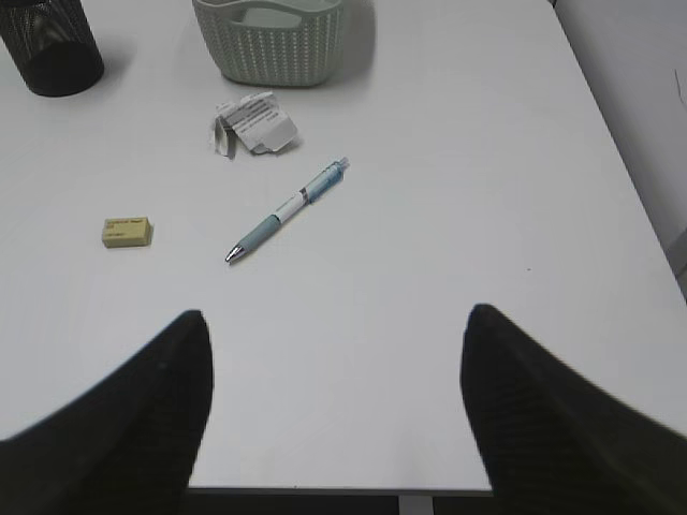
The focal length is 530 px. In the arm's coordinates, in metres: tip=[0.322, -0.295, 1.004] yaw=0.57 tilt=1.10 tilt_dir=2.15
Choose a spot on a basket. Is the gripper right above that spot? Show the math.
Basket: at (263, 42)
Where the gripper would land: below the image
Error right in the image ~ -0.064 m
Error up in the image ~ 0.388 m
Image right, in the arm's axes = (cos(yaw), sin(yaw)) = (cos(0.57), sin(0.57)) = (0.842, 0.540)
Image up, in the arm's axes = (-sin(yaw), cos(yaw)) = (-0.540, 0.842)
Move = error right * image right + error up * image up = -0.064 * (0.842, 0.540) + 0.388 * (-0.540, 0.842) = (-0.263, 0.292) m
New position = tip + move = (0.322, -0.295) + (-0.263, 0.292) = (0.059, -0.003) m
Length of the move = sqrt((-0.263)**2 + 0.292**2) = 0.393 m
Lined up (within 0.02 m)? 0.393 >= 0.02, so no
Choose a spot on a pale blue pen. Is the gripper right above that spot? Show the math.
Pale blue pen: at (333, 174)
Where the gripper would land: below the image
Error right in the image ~ -0.002 m
Error up in the image ~ 0.270 m
Image right, in the arm's axes = (cos(yaw), sin(yaw)) = (cos(0.57), sin(0.57)) = (0.842, 0.540)
Image up, in the arm's axes = (-sin(yaw), cos(yaw)) = (-0.540, 0.842)
Move = error right * image right + error up * image up = -0.002 * (0.842, 0.540) + 0.270 * (-0.540, 0.842) = (-0.147, 0.226) m
New position = tip + move = (0.322, -0.295) + (-0.147, 0.226) = (0.175, -0.069) m
Length of the move = sqrt((-0.147)**2 + 0.226**2) = 0.270 m
Lined up (within 0.02 m)? 0.270 >= 0.02, so no
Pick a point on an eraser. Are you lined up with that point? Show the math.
Eraser: at (120, 231)
Where the gripper would land: below the image
Error right in the image ~ -0.165 m
Error up in the image ~ 0.204 m
Image right, in the arm's axes = (cos(yaw), sin(yaw)) = (cos(0.57), sin(0.57)) = (0.842, 0.540)
Image up, in the arm's axes = (-sin(yaw), cos(yaw)) = (-0.540, 0.842)
Move = error right * image right + error up * image up = -0.165 * (0.842, 0.540) + 0.204 * (-0.540, 0.842) = (-0.249, 0.083) m
New position = tip + move = (0.322, -0.295) + (-0.249, 0.083) = (0.073, -0.212) m
Length of the move = sqrt((-0.249)**2 + 0.083**2) = 0.262 m
Lined up (within 0.02 m)? 0.262 >= 0.02, so no
